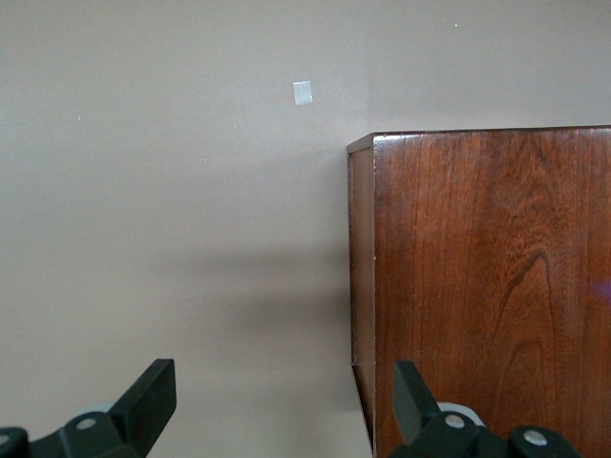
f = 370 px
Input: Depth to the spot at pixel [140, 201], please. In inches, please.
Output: It's roughly 21.2 inches from the lens.
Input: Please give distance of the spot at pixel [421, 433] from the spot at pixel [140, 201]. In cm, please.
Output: Estimated: 52.7 centimeters.
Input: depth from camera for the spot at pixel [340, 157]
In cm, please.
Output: About 53.4 centimeters.
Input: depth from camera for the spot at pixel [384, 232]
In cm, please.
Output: Looks like 33.8 centimeters.
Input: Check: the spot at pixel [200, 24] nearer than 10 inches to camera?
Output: nope
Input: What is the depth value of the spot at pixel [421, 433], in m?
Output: 0.103 meters or so.
